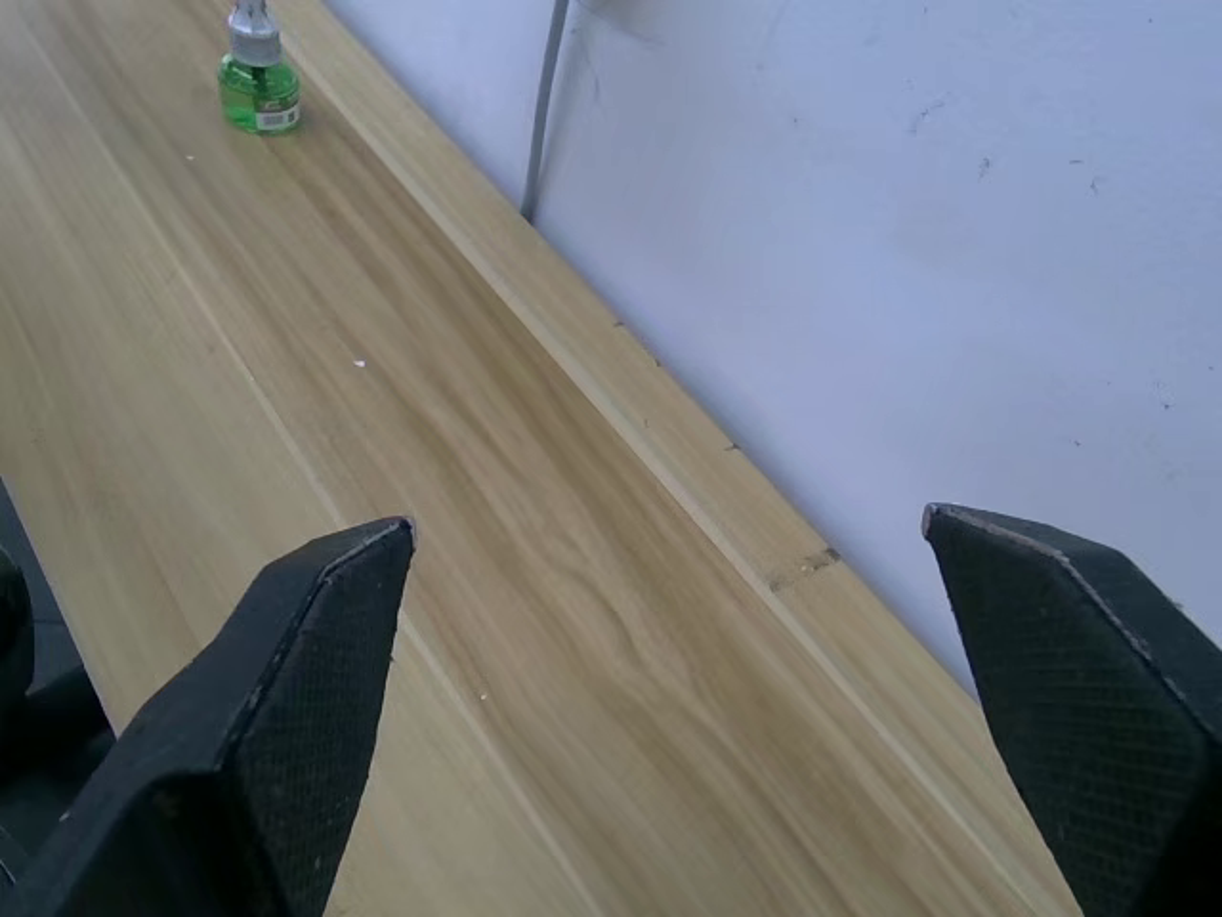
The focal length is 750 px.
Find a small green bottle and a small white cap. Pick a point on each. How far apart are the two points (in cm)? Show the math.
Small green bottle: at (260, 90), depth ≈ 44.1 cm
Small white cap: at (243, 39), depth ≈ 42.2 cm
Gap across the image ≈ 2.1 cm
Depth gap = 44.1 - 42.2 = 1.9 cm
Total distance = √(gap across the image² + depth gap²) = √(2.1² + 1.9²) = 2.8 cm
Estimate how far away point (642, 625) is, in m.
0.32
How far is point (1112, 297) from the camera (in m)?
0.28
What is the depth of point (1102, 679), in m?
0.07
